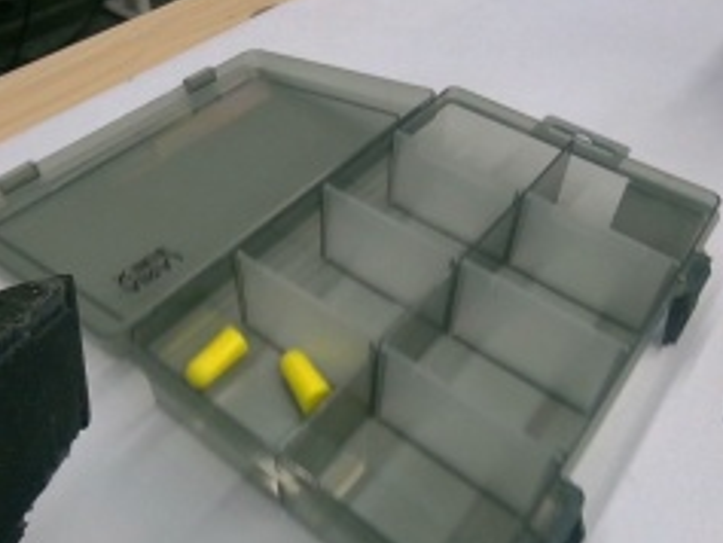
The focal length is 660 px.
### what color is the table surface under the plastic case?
the surface under the case is white.

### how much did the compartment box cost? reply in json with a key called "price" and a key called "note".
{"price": null, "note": "can't tell the price from the photo"}

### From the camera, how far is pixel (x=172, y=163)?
roughly 32.8 cm

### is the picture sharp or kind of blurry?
kind of blurry

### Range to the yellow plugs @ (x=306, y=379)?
roughly 23.2 cm

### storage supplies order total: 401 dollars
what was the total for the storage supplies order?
401 dollars

